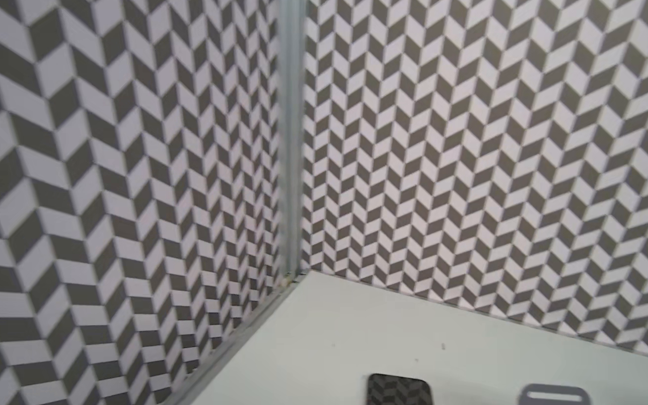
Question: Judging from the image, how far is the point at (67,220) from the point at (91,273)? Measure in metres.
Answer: 0.048 metres

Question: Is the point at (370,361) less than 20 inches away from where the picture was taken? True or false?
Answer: true

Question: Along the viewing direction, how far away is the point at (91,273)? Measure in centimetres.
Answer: 27.6 centimetres

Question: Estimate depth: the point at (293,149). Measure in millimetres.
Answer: 567 millimetres

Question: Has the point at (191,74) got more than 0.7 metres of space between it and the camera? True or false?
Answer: false

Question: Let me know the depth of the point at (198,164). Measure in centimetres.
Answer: 39.0 centimetres

